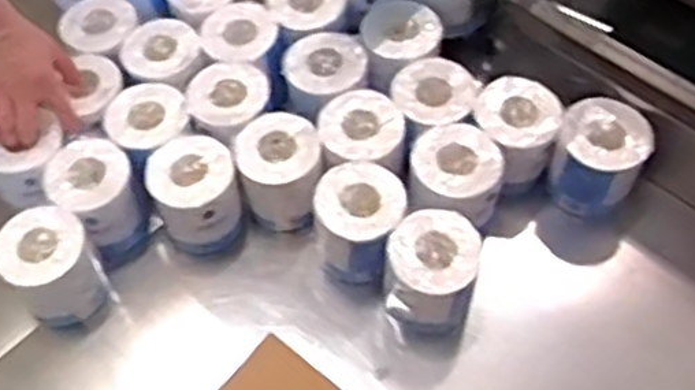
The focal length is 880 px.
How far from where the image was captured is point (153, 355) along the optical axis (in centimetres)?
102.4

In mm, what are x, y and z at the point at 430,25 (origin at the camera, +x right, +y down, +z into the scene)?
(104, -214, 1104)

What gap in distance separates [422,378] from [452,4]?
471mm

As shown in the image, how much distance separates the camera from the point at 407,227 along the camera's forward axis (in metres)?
0.945

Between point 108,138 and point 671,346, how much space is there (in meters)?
0.695

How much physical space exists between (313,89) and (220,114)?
0.118m

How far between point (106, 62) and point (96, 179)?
177 mm

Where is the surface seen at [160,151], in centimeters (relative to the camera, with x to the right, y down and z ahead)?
(-21.4, -5.0, 99.5)

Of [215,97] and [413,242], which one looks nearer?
[413,242]

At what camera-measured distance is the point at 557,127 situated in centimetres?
101.2

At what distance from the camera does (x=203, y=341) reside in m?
1.033

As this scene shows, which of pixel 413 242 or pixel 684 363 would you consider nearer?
pixel 413 242

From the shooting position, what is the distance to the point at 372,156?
984 mm

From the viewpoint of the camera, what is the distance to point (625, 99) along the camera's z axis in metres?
1.041

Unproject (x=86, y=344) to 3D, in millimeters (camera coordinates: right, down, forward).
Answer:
(-305, 175, 1018)

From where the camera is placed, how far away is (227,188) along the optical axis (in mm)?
970

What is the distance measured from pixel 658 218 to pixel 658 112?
0.158m

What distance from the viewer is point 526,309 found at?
102.0cm

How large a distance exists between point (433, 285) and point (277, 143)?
243mm

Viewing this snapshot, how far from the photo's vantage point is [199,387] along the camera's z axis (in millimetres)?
1016
